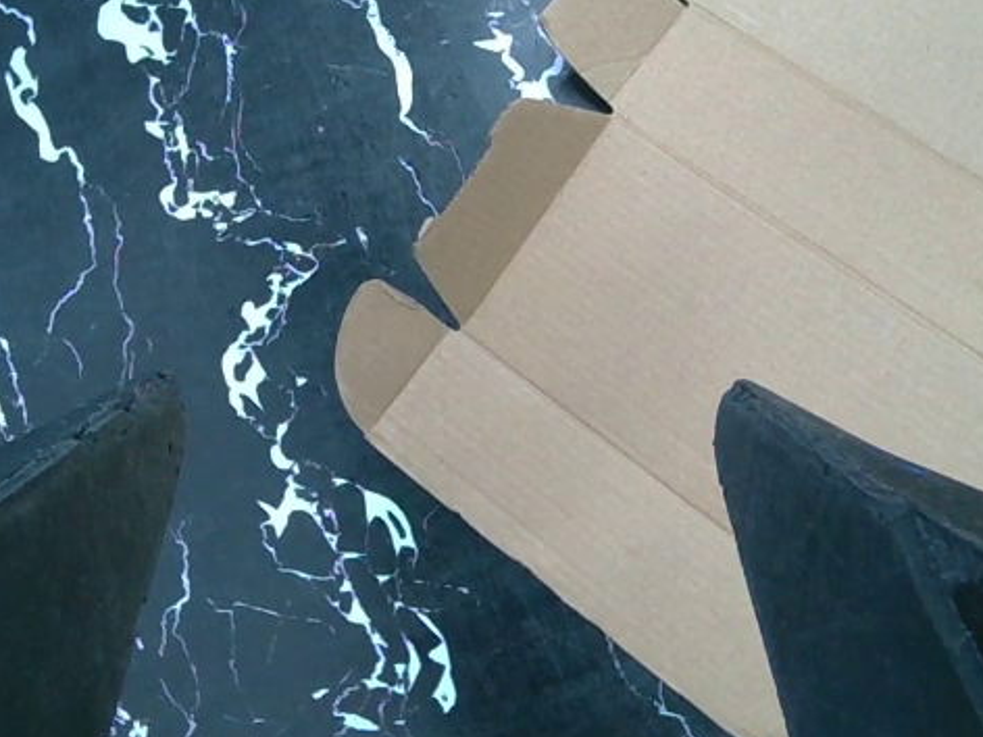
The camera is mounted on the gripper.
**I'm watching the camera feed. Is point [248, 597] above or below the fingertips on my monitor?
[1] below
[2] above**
1

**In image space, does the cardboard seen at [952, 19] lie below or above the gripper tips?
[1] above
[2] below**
1

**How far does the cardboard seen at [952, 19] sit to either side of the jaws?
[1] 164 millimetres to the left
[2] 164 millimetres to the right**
2

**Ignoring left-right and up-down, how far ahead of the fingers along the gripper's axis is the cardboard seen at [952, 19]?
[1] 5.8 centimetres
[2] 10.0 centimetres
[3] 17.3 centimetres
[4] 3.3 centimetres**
3

